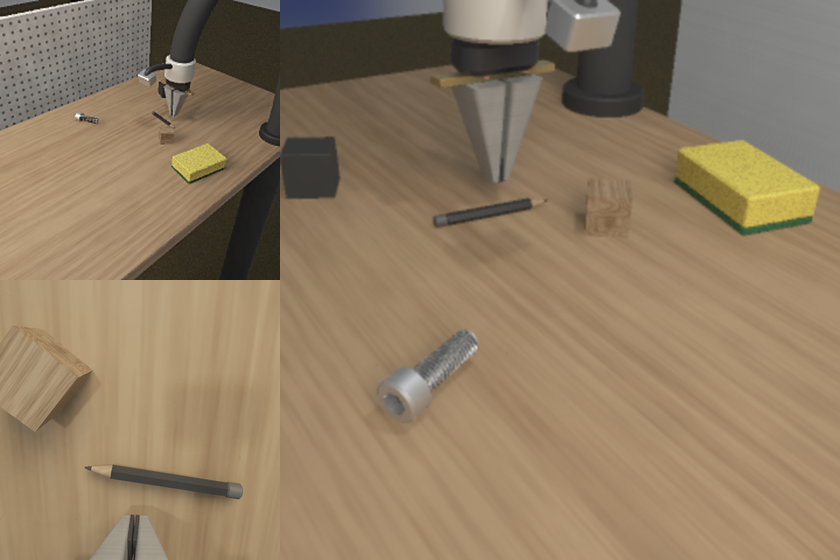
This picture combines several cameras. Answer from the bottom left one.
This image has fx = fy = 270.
how do i move the hand so it points straight at the pencil seen at (x=169, y=481), left/right and up/down
A. 20 mm to the right and 23 mm up
B. 20 mm to the right and 23 mm down
A
Estimate the distance between the camera and the pencil seen at (x=169, y=481).
A. 155 mm
B. 81 mm
A
